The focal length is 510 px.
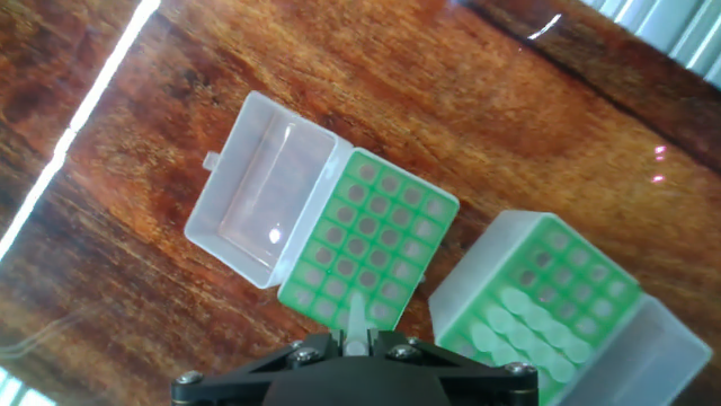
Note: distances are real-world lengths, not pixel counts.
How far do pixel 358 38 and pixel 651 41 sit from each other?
0.269m

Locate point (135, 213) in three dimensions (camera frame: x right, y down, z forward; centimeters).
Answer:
(-21.9, 1.5, 49.2)

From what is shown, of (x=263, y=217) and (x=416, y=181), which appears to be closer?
(x=416, y=181)

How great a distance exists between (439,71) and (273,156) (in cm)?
17.3

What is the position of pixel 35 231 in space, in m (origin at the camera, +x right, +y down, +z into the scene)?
(-0.318, 0.032, 0.496)

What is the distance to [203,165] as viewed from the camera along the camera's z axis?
48.7 centimetres

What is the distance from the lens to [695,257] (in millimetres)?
476

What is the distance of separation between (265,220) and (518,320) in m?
0.233

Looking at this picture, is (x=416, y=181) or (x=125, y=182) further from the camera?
(x=125, y=182)

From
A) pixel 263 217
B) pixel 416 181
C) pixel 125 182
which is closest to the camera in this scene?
pixel 416 181

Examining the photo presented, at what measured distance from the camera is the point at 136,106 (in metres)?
0.486

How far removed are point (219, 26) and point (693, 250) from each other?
48.9 centimetres

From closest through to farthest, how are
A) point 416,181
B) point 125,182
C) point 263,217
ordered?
1. point 416,181
2. point 263,217
3. point 125,182

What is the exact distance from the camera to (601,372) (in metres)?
0.434

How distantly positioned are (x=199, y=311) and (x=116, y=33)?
0.276 m

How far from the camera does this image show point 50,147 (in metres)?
0.491

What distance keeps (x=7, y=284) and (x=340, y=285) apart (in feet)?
1.195

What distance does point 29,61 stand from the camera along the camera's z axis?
486mm

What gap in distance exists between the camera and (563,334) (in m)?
0.338

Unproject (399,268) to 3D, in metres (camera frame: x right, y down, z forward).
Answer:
(0.025, 0.049, 0.356)

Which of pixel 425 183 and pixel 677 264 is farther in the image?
pixel 677 264

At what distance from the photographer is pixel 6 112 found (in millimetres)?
490

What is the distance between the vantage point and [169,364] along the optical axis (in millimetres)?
499
